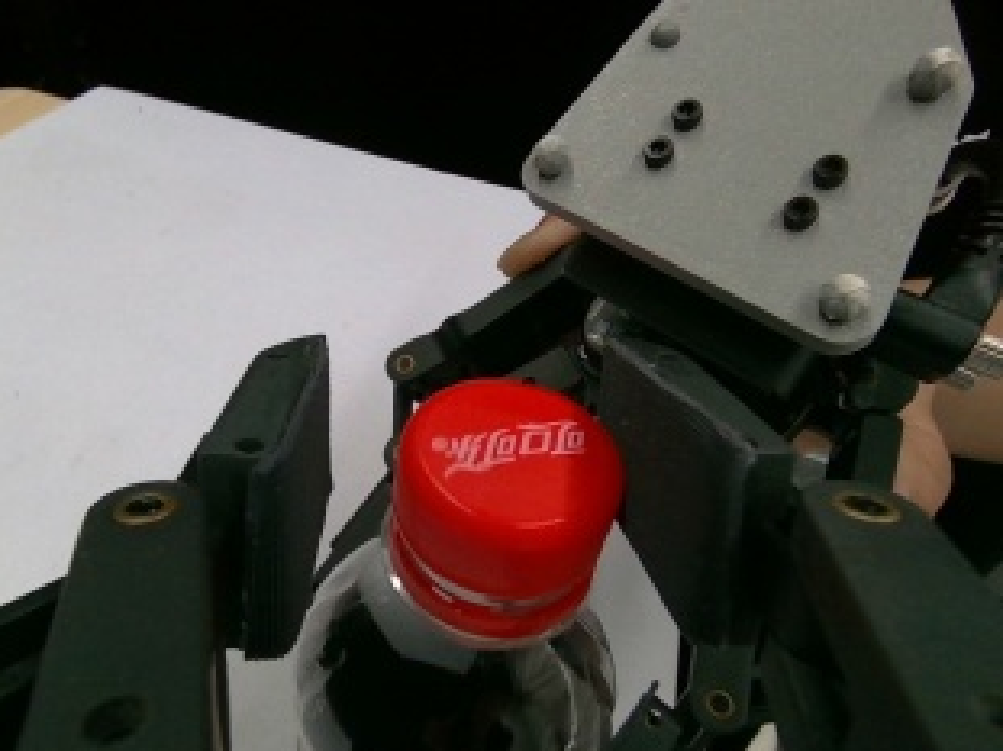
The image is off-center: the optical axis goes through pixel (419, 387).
<question>Can you work out the 3D position of the bottle relative to the camera? Please use x right, y down, z forward and give the numbers in centimetres.</question>
<answer>(0.5, 3.8, 9.3)</answer>
